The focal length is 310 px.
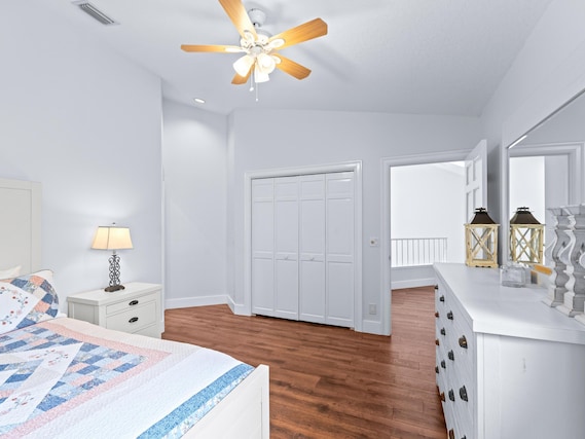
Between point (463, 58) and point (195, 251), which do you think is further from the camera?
point (195, 251)

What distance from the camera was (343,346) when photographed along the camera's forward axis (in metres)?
3.24

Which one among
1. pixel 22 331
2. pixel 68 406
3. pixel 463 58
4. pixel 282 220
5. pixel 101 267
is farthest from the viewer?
pixel 282 220

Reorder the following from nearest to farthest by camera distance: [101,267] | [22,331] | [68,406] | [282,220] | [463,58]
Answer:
[68,406] < [22,331] < [463,58] < [101,267] < [282,220]

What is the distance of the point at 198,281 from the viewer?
182 inches

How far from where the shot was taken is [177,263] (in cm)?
448

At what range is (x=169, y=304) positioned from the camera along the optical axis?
443cm

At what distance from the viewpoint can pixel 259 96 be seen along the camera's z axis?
3.66 m

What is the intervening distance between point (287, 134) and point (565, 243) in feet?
10.6

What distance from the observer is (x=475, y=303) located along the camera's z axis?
1335mm

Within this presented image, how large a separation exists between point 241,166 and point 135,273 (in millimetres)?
1964

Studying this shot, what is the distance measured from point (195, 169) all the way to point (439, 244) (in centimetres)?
568

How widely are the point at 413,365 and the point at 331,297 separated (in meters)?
1.26

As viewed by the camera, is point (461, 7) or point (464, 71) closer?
point (461, 7)

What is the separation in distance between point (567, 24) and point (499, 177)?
1.18m

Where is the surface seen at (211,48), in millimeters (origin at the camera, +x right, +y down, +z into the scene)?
(-549, -1148, 2070)

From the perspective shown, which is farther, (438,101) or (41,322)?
(438,101)

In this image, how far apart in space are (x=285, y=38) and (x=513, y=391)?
2049mm

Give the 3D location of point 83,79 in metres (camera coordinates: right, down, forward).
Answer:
(-1.89, -1.27, 2.74)

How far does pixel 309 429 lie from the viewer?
1.92 m

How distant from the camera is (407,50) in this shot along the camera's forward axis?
224 centimetres

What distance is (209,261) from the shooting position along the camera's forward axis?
469cm

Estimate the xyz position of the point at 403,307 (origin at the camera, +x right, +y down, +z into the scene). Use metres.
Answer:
(1.68, 1.35, 4.81)
